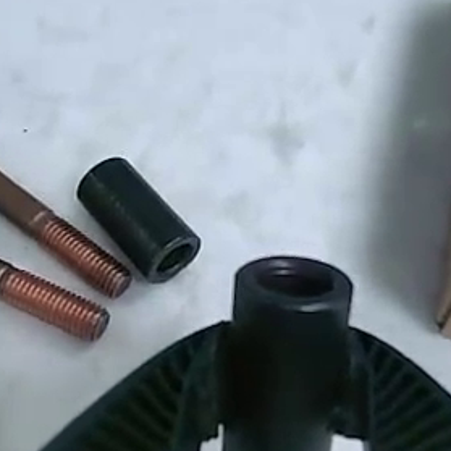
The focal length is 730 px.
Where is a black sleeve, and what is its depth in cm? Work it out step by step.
Location: (285, 382)
Opposite edges: (223, 376), (364, 376)
Size in the image = 364 - 223 = 141 px
True size ≈ 2.3 cm
Distance from the camera = focal length × true size / size in the image = 730 × 2.3 / 141 = 11.9 cm
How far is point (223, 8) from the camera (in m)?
0.246
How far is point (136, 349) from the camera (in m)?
0.178
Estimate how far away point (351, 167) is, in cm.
21.0
